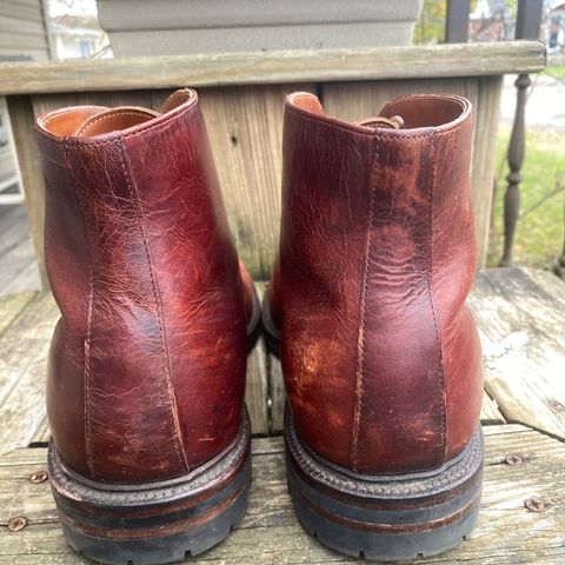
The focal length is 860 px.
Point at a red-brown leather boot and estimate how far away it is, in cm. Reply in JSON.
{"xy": [380, 326], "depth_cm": 33.7}
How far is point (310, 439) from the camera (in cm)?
35.8
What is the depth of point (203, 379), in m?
0.35
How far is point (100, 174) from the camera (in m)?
0.32
